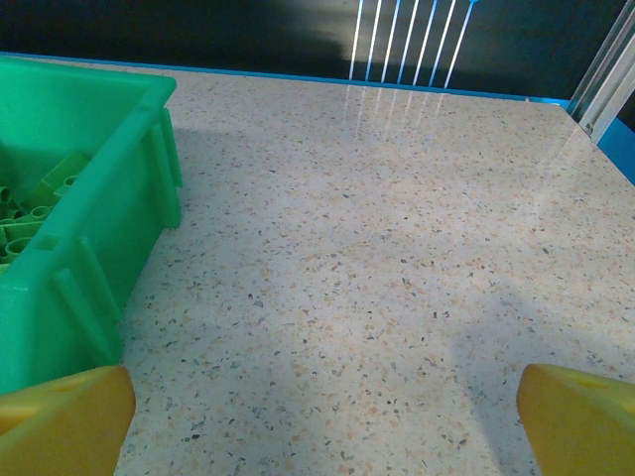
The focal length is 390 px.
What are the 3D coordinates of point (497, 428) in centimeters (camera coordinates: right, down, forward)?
(7.9, 8.3, 17.0)

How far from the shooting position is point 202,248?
228mm

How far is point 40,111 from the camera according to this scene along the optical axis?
0.212 metres

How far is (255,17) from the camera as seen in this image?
0.392 meters

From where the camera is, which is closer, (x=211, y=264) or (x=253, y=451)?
(x=253, y=451)

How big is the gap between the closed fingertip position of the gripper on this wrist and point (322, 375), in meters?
0.091

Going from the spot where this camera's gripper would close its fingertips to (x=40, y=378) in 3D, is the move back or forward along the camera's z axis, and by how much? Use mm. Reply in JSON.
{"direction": "forward", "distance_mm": 28}

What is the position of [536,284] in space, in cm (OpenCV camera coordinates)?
(13.1, 2.5, 23.2)

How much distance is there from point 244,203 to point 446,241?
135mm

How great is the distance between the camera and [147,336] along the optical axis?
18.6cm

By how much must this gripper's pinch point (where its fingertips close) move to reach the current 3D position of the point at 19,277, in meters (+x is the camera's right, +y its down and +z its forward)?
(-0.089, -0.024, 0.019)

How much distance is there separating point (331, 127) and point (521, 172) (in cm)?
16.2

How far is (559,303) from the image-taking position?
0.731ft

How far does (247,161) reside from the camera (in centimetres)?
29.3

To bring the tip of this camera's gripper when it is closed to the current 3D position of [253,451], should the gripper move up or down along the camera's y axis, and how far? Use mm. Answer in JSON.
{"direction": "down", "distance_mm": 50}

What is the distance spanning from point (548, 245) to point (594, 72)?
0.948 feet

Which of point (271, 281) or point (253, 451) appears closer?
point (253, 451)

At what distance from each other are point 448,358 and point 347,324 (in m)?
0.053

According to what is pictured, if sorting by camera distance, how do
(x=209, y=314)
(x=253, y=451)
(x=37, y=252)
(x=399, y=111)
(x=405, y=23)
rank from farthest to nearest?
1. (x=405, y=23)
2. (x=399, y=111)
3. (x=209, y=314)
4. (x=253, y=451)
5. (x=37, y=252)

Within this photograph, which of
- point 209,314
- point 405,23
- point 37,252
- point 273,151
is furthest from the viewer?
point 405,23

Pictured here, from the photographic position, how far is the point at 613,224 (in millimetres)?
280

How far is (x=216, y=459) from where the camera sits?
5.97 inches

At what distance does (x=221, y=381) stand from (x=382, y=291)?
0.097 meters

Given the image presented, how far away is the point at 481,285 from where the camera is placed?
22.8 centimetres

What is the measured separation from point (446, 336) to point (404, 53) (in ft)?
1.097

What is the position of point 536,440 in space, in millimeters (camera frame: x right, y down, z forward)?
(49, 45, 87)

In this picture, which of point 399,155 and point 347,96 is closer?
point 399,155
